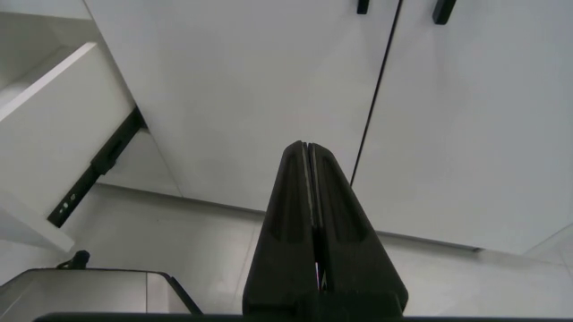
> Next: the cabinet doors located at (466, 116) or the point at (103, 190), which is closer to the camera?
The cabinet doors located at (466, 116), by the look of it.
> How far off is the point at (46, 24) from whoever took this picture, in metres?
About 0.651 metres.
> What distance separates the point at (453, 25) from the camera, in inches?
Somewhere near 13.2 inches.
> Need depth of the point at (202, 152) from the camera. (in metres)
Somewhere near 0.603 metres.
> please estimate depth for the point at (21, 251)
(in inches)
Somewhere near 29.1 inches.
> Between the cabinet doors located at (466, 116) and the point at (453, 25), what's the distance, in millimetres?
Close to 148 millimetres.
